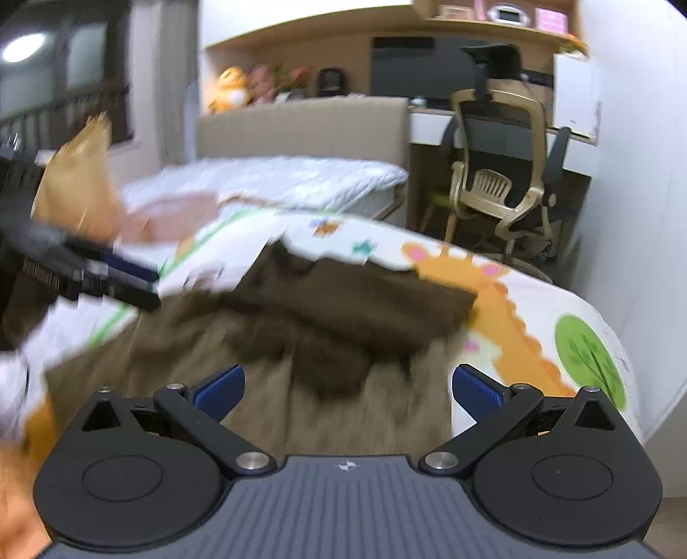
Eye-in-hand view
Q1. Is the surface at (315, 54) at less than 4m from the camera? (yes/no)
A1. Yes.

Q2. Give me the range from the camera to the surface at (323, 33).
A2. 1.56m.

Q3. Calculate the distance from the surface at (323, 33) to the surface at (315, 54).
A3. 0.18m.

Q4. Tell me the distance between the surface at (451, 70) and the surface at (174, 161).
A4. 2.29m.

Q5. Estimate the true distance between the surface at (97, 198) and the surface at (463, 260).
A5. 0.78m.

